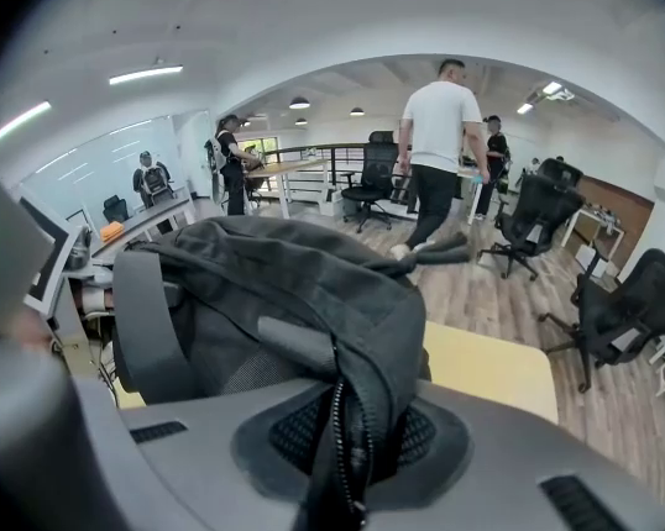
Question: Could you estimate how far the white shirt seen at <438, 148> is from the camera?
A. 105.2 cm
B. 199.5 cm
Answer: A

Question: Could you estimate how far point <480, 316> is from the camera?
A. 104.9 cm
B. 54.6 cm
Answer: A

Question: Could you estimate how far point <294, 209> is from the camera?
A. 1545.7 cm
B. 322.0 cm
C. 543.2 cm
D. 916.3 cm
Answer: B

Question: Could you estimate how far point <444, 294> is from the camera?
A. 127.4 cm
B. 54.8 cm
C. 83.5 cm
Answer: A

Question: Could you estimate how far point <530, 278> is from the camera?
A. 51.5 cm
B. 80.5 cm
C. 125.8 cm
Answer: C

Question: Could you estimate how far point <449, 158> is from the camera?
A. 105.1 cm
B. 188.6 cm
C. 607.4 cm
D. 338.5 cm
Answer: A

